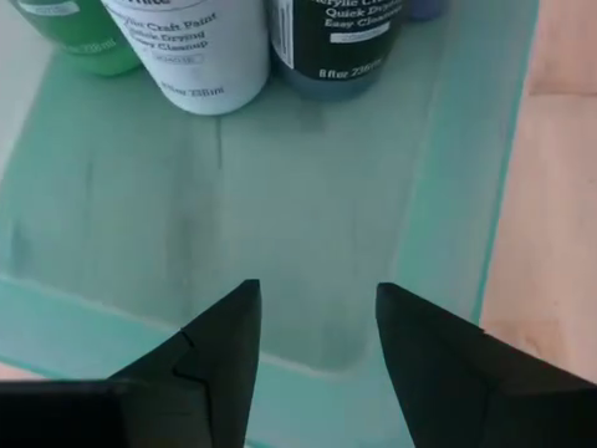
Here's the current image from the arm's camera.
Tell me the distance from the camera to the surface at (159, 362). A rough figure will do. Around 6 cm.
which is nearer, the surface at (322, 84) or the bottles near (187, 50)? the bottles near (187, 50)
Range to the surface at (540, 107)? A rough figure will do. Estimated at 17 cm.
